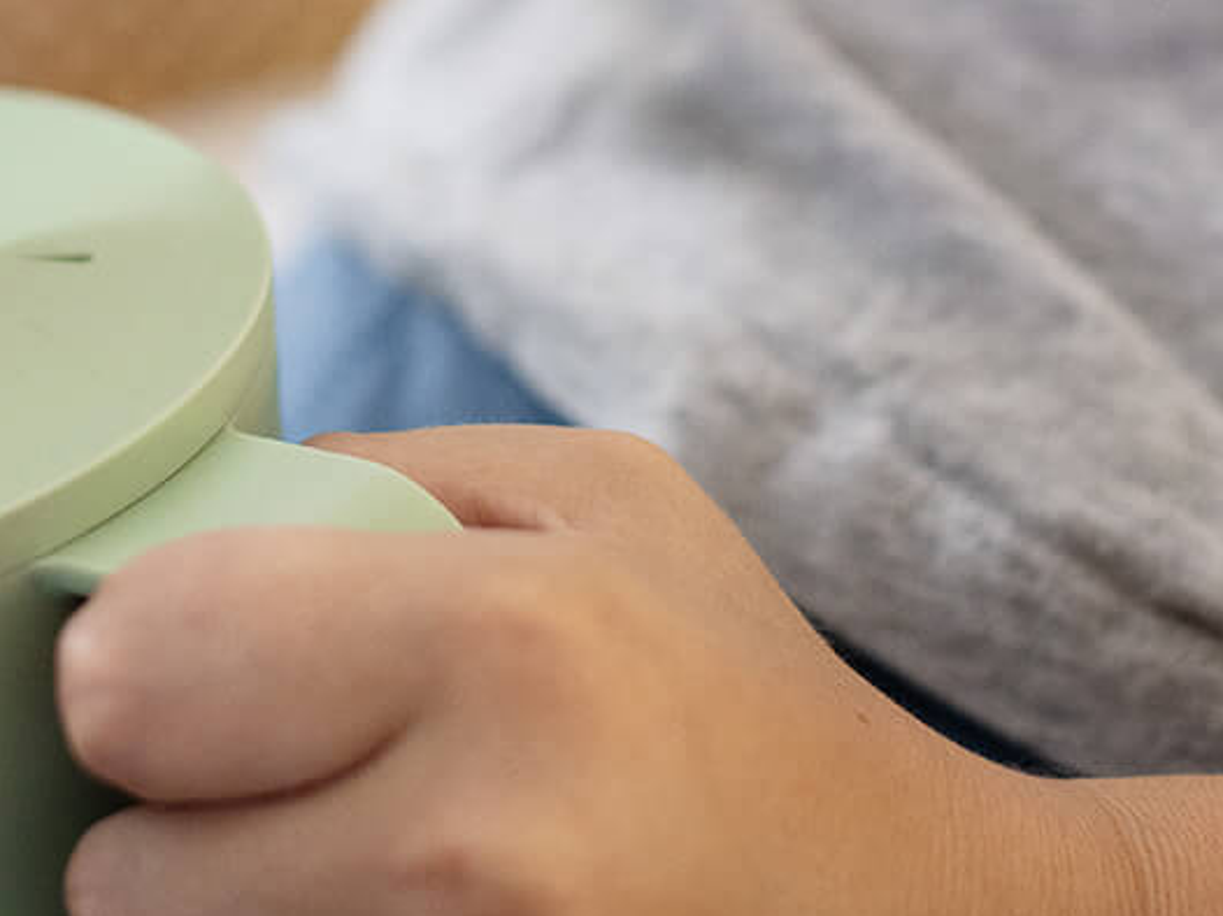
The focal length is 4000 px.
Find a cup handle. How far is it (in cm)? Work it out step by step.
Pixel: (247, 501)
Edge pixels: (36, 568), (415, 484)
Apparent size = √((415 - 36)² + (568 - 484)²) = 388 px
Physical size ≈ 2.7 cm
Distance from the camera = focal length × physical size / apparent size = 4000 × 2.7 / 388 = 27.8 cm
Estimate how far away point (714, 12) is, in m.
0.379
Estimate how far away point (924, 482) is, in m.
0.332
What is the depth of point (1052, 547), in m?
0.323
